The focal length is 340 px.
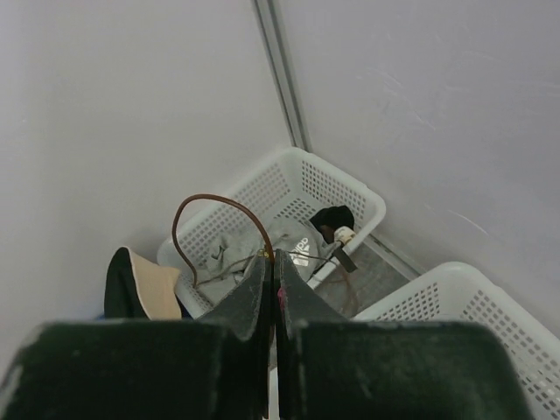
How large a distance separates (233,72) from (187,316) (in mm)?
401

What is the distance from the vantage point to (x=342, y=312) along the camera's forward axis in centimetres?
57.5

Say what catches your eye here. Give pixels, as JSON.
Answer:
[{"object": "brown cable", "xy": [211, 197]}]

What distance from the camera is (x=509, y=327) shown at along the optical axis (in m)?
0.431

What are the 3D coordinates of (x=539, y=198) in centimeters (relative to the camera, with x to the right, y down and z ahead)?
(25.7, -1.3, 33.3)

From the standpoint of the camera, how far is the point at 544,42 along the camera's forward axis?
250 mm

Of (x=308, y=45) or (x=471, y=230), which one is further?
(x=308, y=45)

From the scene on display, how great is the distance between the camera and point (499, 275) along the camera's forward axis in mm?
456

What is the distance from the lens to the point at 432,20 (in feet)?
1.021

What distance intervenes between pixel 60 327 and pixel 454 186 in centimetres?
46.2

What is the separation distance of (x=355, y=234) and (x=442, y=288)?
0.546ft

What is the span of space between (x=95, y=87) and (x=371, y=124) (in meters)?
0.376

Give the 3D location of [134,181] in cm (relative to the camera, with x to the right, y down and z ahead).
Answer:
(-23.3, -4.7, 55.2)

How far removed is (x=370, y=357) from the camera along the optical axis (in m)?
0.032

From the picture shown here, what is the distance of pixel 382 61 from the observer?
39.5 centimetres

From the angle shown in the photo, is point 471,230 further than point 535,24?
Yes

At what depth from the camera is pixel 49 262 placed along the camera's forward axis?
0.542 meters

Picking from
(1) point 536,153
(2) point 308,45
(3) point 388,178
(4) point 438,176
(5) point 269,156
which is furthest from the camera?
(5) point 269,156
